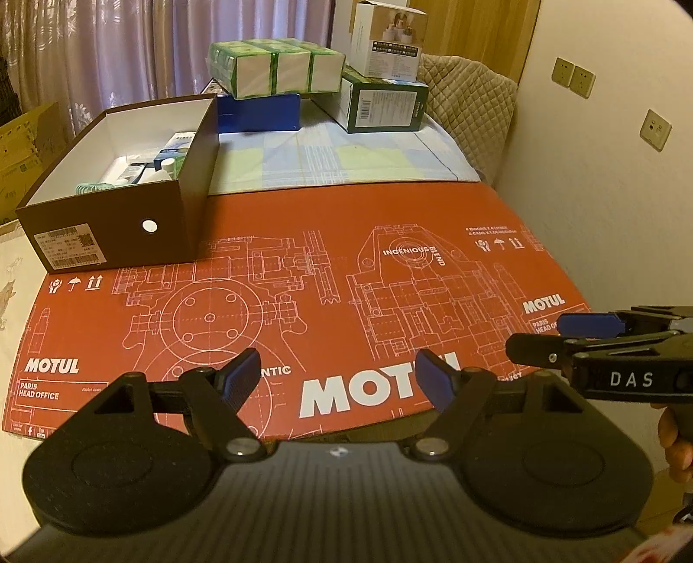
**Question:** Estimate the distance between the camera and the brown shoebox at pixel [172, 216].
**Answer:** Looks like 12.5 inches.

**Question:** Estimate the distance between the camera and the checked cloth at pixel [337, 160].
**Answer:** Looks like 23.1 inches.

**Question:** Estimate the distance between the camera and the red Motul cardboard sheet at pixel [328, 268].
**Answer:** Looks like 15.4 inches.

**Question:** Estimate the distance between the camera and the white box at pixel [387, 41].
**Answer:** Looks like 22.4 inches.

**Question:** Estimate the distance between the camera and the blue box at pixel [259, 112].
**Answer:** Looks like 24.2 inches.

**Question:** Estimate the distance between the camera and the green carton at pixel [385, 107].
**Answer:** Looks like 26.0 inches.

